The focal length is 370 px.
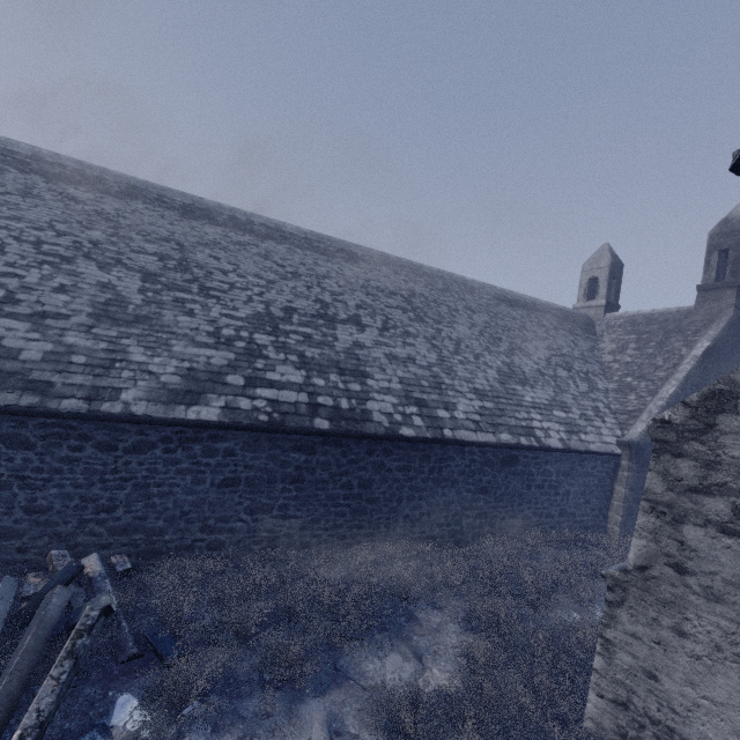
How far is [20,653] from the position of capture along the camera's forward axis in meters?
4.09

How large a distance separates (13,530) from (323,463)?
16.4ft

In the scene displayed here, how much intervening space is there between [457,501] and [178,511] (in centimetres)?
622

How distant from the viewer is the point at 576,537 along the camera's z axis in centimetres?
1055

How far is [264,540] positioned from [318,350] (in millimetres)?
4340

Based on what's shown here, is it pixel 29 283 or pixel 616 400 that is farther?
pixel 616 400

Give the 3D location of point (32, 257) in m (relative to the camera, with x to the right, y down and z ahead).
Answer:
(-7.08, -2.37, 7.78)

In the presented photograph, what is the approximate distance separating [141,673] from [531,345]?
14221 mm

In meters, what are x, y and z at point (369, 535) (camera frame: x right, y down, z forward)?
(-0.01, 3.71, 8.27)

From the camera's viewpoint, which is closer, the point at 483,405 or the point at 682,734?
the point at 682,734

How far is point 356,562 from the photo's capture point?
736cm

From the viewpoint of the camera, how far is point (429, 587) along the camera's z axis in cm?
718

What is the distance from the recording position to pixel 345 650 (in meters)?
5.48

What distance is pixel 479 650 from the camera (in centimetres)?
559

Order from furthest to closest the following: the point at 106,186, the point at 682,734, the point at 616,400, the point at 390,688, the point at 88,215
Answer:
the point at 616,400, the point at 106,186, the point at 88,215, the point at 390,688, the point at 682,734

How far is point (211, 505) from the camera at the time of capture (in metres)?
6.88

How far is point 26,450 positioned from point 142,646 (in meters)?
3.44

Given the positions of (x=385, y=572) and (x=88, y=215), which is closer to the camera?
(x=385, y=572)

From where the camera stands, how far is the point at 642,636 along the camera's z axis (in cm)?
413

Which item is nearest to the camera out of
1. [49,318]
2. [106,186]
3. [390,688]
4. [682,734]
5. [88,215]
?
[682,734]

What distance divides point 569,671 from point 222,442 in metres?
6.63

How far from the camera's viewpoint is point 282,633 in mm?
5203

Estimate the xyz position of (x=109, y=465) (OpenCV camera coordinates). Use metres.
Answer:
(-4.36, 1.60, 6.19)
